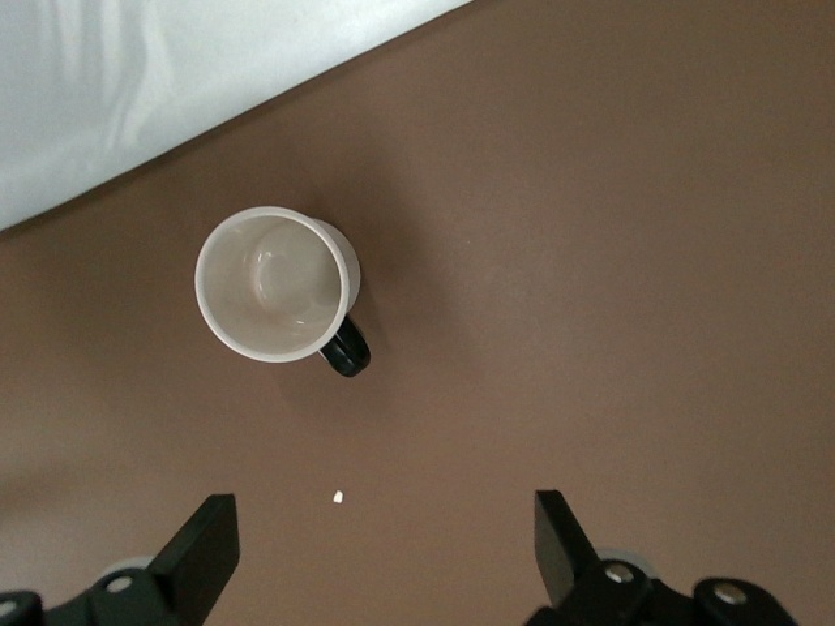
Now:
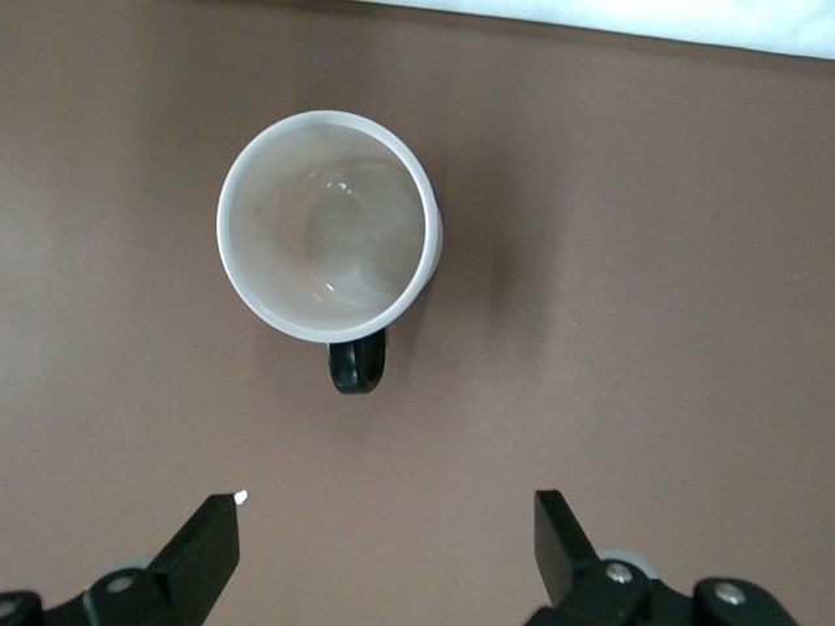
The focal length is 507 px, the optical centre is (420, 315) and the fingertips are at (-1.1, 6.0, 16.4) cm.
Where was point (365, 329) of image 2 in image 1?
[334, 326]
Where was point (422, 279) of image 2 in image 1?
[346, 273]
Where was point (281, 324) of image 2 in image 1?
[283, 357]
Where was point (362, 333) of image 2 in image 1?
[334, 330]
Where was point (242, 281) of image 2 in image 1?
[245, 348]
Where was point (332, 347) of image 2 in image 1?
[323, 352]
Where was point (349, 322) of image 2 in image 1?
[323, 331]
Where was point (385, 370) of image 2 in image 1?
[371, 349]
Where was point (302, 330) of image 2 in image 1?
[298, 353]
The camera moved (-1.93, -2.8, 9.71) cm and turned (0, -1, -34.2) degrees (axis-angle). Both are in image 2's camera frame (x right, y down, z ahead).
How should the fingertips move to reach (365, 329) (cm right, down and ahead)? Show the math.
In image 1: (334, 326)
Lens distortion: small
With the camera's turn undone = (334, 326) rotated by (0, 1, 34.2) degrees = (351, 278)
Shift in y = 278 - 329 = -51 px
Pixels from centre = 278 - 315 = -37 px
Depth = (focal length · move down - pixels from centre · move ahead) / shift = (507 · (-2.8) - (-37) · 9.71) / (-51) = (-1419.6 - (-359.27)) / (-51) = -1060.33 / (-51) = 20.8 cm
Right of the camera = (x - centre x) · depth / focal length = (365 - 420) · 20.8 / 507 = -2.3 cm
Down from the camera = (y - centre y) · depth / focal length = (329 - 315) · 20.8 / 507 = 0.6 cm
From the fingertips = (right, down, depth) - fingertips = (-2.3, 0.6, 20.8) - (-1.1, 6.0, 16.4) = (-1.2, -5.4, 4.4) cm
Between the fingers? no
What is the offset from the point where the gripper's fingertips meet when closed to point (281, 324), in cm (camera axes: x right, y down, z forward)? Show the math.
In image 1: (283, 357)
Lens distortion: small
With the camera's turn undone = (283, 357) rotated by (0, 1, 34.2) degrees = (292, 275)
Shift in y = 275 - 324 = -49 px
Pixels from centre = 275 - 315 = -40 px
Depth = (focal length · move down - pixels from centre · move ahead) / shift = (507 · (-2.8) - (-40) · 9.71) / (-49) = (-1419.6 - (-388.4)) / (-49) = -1031.2 / (-49) = 21.0 cm
Right of the camera = (x - centre x) · depth / focal length = (281 - 420) · 21.0 / 507 = -5.8 cm
Down from the camera = (y - centre y) · depth / focal length = (324 - 315) · 21.0 / 507 = 0.4 cm
From the fingertips = (right, down, depth) - fingertips = (-5.8, 0.4, 21.0) - (-1.1, 6.0, 16.4) = (-4.7, -5.6, 4.6) cm
Between the fingers? no
